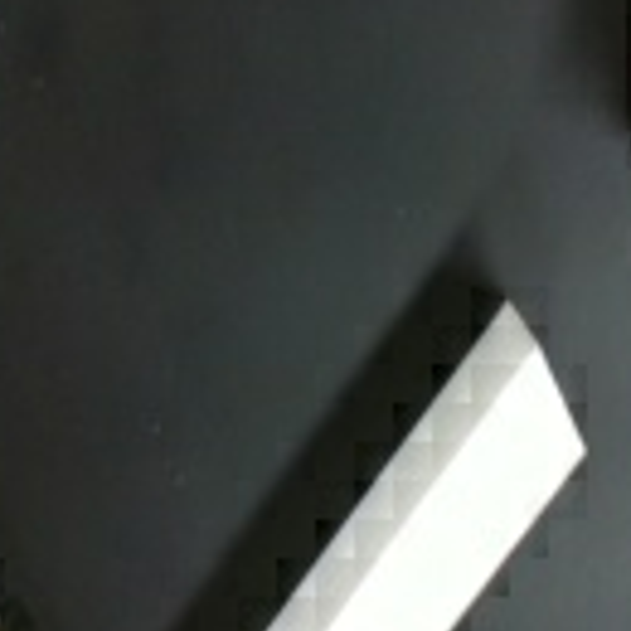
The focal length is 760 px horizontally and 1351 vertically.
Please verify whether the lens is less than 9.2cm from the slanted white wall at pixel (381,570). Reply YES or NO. NO
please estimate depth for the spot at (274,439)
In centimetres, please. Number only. 22.6
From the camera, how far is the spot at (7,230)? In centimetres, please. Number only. 21.9
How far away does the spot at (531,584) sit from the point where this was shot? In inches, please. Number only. 9.1
